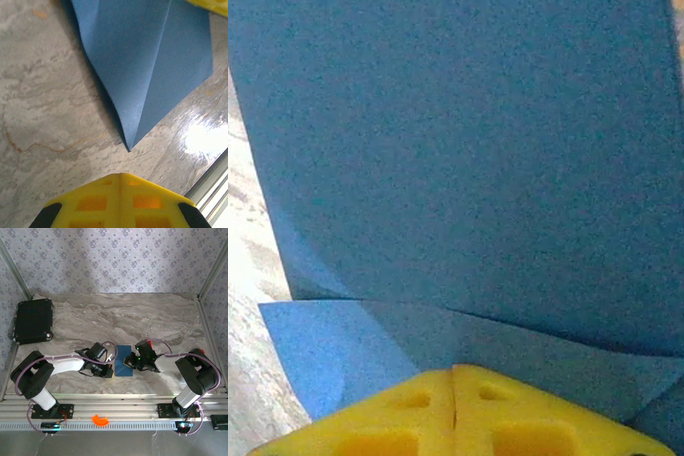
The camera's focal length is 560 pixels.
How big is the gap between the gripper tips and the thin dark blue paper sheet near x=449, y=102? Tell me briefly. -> 5.0 cm from the fingertips.
